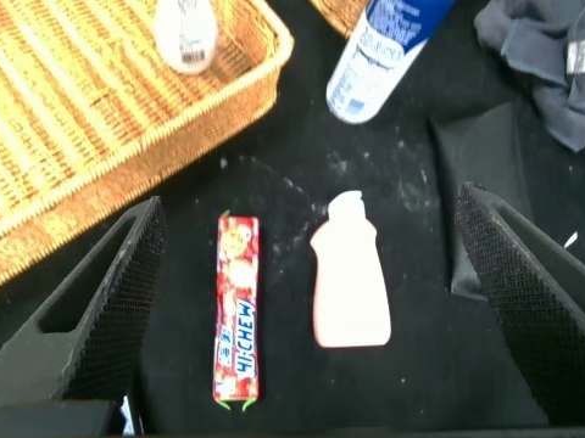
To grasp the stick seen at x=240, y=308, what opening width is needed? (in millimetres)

27 millimetres

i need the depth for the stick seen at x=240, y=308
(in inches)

10.7 inches

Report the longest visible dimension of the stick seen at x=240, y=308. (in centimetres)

12.8 centimetres

